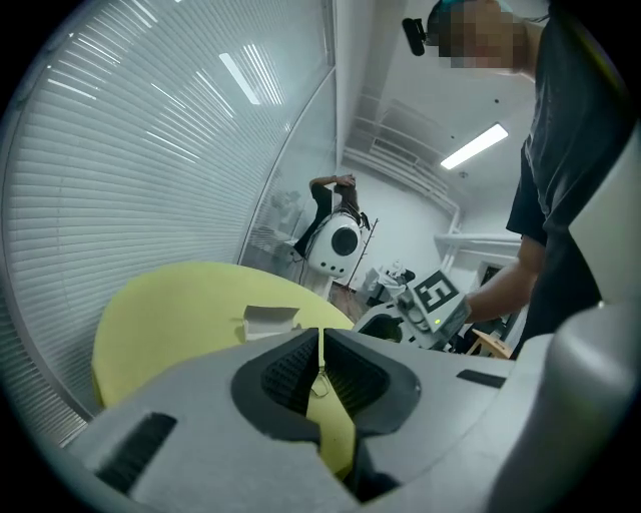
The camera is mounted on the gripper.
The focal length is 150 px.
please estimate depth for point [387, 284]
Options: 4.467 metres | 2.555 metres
2.555 metres
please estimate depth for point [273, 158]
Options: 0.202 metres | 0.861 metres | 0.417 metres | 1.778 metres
0.861 metres
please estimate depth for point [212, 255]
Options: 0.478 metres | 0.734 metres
0.734 metres
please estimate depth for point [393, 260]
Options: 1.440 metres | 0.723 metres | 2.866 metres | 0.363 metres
2.866 metres
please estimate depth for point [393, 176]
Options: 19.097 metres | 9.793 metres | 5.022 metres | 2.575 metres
2.575 metres
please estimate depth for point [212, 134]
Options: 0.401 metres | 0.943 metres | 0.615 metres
0.401 metres
